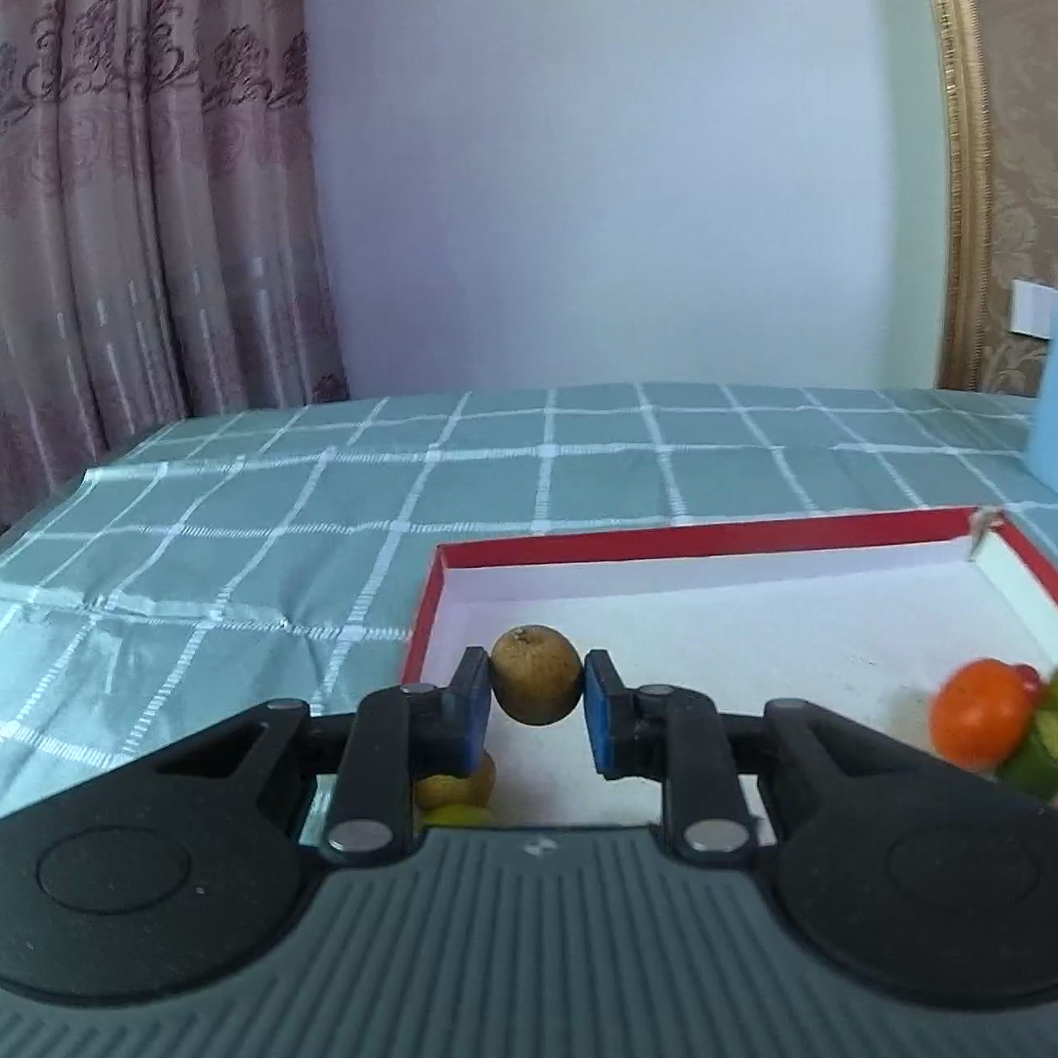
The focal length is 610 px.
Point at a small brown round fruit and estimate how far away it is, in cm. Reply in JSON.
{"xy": [536, 669], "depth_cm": 12.9}
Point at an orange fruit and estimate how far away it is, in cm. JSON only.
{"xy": [980, 717], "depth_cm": 16.8}
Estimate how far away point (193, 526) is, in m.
0.391
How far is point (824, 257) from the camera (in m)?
0.894
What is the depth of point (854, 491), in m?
0.384
